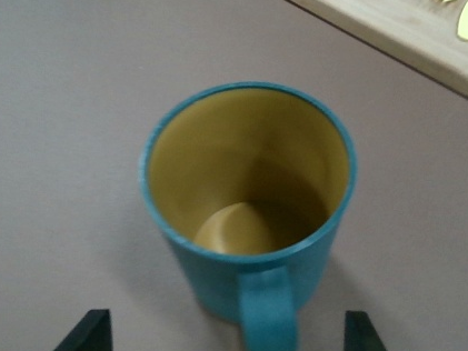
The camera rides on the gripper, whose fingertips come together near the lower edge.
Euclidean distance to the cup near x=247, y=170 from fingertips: 9.4 cm
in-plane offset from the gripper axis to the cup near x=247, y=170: 0.6 cm right; 5.9 cm up
